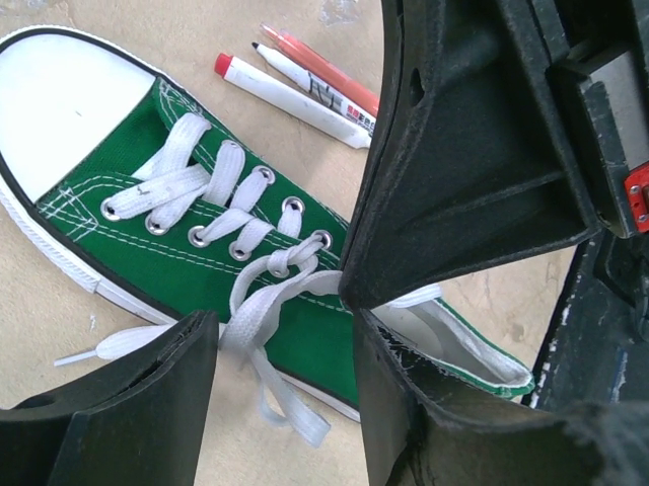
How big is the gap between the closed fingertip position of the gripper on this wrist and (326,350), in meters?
0.044

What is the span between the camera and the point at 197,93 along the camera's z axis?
225 mm

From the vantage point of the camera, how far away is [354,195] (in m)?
0.256

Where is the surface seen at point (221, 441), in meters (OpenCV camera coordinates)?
(-0.048, 0.092, 0.198)

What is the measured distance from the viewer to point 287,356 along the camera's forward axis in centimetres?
18.4

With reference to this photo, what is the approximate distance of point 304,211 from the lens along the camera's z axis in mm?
173

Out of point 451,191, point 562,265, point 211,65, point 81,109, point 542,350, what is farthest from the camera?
point 562,265

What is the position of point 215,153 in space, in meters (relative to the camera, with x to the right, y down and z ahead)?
(-0.042, -0.035, 0.167)

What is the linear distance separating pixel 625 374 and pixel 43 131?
385mm

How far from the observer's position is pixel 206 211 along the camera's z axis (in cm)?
16.4

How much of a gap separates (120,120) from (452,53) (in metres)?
0.125

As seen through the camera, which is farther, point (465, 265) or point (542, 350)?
point (542, 350)

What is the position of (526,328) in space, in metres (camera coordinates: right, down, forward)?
(0.135, 0.057, 0.296)

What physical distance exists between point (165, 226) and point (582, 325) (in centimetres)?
29.5

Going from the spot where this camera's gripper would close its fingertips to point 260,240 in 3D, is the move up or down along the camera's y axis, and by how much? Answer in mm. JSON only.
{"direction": "up", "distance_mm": 27}

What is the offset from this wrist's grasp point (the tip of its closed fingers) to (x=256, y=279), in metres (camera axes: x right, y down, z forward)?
(-0.012, -0.013, 0.016)

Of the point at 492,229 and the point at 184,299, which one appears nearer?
the point at 492,229

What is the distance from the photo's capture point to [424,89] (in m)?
0.104

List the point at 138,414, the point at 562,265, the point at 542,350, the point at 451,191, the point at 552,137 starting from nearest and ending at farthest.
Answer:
the point at 138,414, the point at 552,137, the point at 451,191, the point at 542,350, the point at 562,265

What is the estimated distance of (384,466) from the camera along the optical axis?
9.2 cm

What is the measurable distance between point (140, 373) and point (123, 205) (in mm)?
91

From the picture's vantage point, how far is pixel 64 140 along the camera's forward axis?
0.157 meters

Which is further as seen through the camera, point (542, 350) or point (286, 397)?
point (542, 350)

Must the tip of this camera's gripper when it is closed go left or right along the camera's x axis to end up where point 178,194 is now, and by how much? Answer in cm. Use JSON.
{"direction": "left", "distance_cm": 4.1}

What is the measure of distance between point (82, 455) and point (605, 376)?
1.157ft

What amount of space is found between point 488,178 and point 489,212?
12mm

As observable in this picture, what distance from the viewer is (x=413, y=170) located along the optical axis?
0.407ft
